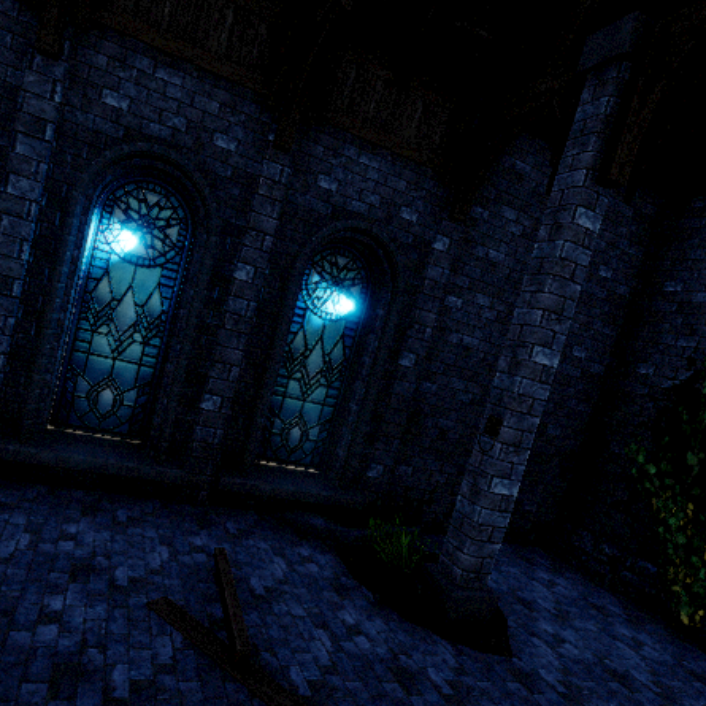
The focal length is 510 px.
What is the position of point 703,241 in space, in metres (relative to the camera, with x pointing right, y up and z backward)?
(6.08, 1.91, -9.77)

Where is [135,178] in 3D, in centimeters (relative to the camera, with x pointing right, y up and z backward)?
(-302, 240, -687)

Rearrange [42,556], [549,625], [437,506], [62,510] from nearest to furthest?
[42,556] → [62,510] → [549,625] → [437,506]

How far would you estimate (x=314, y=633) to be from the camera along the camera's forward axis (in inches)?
197

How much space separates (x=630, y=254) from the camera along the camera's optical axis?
10.4 metres

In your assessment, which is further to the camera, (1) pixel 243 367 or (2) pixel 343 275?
(2) pixel 343 275

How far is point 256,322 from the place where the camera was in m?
7.44

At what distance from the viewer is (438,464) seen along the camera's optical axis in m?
9.15

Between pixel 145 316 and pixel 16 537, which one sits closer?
pixel 16 537

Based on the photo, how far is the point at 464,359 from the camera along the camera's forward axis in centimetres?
908

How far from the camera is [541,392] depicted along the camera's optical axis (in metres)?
6.14

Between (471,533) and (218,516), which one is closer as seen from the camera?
(471,533)

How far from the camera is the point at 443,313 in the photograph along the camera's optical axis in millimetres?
8780

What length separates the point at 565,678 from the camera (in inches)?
225

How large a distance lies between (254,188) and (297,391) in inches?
125

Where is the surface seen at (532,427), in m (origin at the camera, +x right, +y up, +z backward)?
(2.06, -0.89, -6.16)

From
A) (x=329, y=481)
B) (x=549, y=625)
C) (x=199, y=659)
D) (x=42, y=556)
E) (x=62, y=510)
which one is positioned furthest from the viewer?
(x=329, y=481)

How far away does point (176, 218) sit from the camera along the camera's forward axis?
7.15m

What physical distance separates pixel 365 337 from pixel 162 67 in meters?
4.77

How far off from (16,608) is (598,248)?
10351mm

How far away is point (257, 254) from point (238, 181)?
1017 millimetres

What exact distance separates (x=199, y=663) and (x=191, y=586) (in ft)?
3.96

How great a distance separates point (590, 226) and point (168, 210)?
5.39 m
